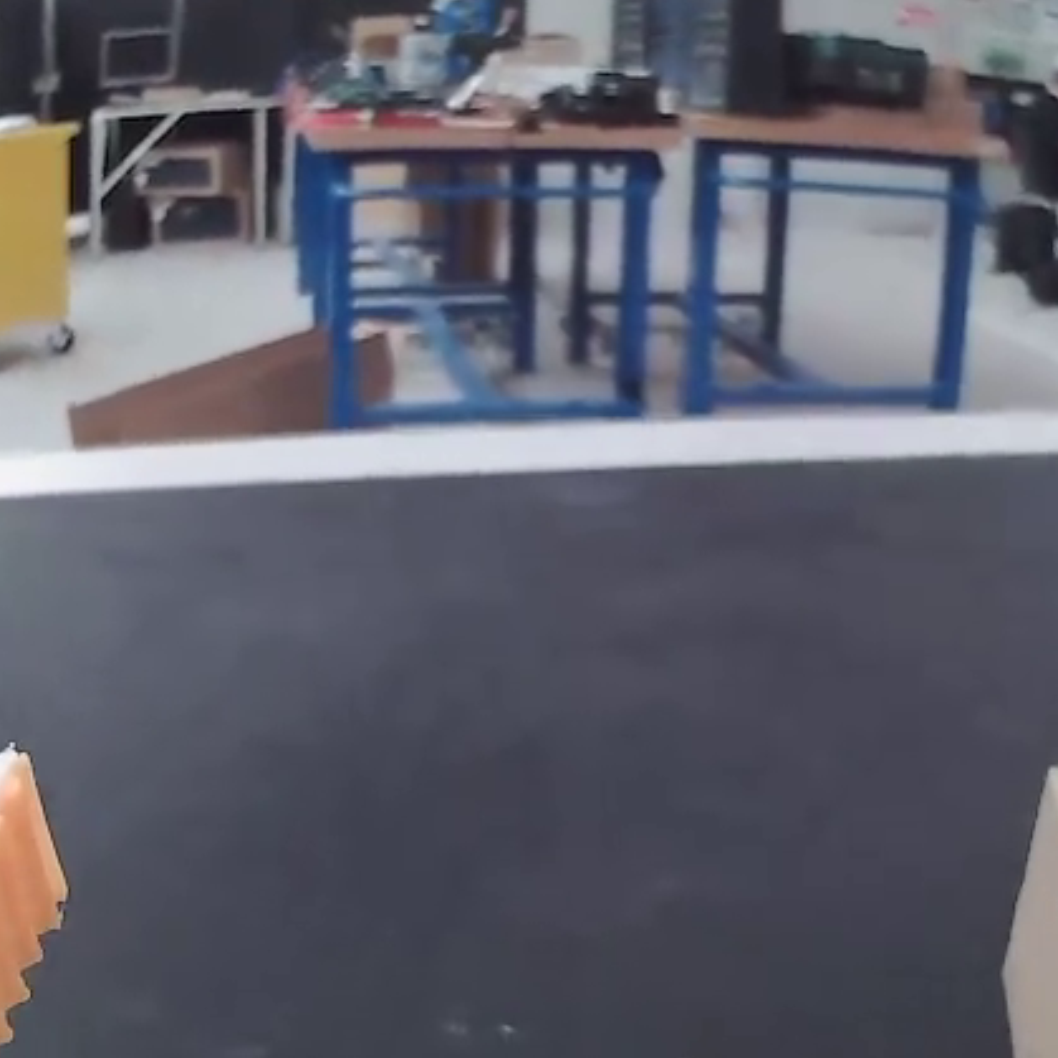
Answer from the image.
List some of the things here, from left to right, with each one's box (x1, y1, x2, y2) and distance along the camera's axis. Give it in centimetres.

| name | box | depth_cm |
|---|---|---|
| cardboard box | [68, 328, 394, 449] | 333.7 |
| white table | [88, 91, 293, 255] | 778.0 |
| cardboard box | [134, 141, 250, 197] | 791.5 |
| blue workbench | [674, 111, 982, 414] | 436.0 |
| black backpack | [995, 202, 1058, 275] | 726.6 |

